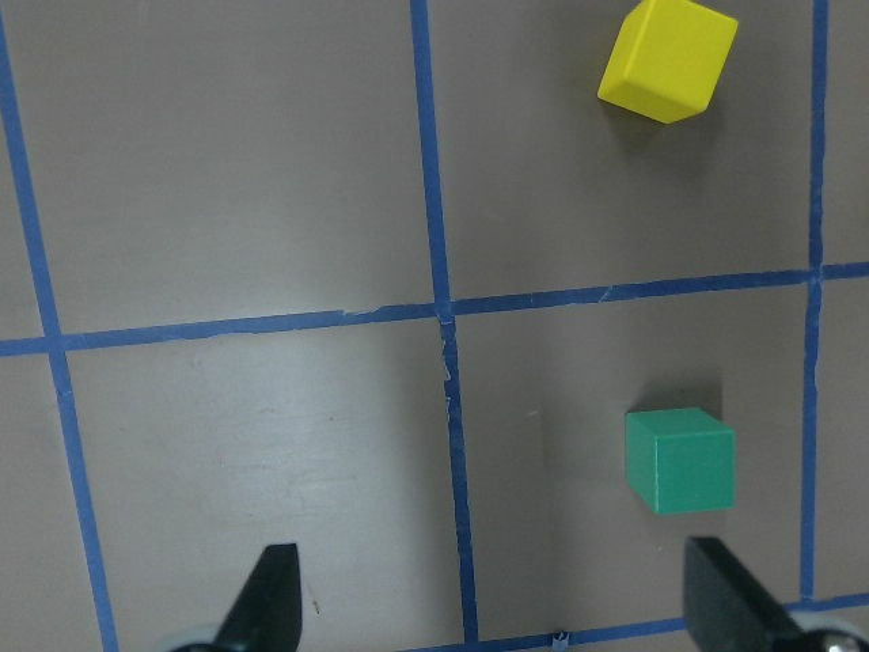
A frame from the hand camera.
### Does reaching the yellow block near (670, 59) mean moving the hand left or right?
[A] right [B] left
A

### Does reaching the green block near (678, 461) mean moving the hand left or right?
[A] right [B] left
A

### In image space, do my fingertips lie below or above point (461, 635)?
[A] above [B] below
A

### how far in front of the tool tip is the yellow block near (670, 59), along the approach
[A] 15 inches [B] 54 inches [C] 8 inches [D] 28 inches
C

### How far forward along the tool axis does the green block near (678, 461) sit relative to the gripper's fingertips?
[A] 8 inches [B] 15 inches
A

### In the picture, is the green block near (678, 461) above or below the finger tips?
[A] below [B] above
B

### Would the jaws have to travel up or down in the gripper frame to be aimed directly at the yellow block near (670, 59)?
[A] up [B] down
A

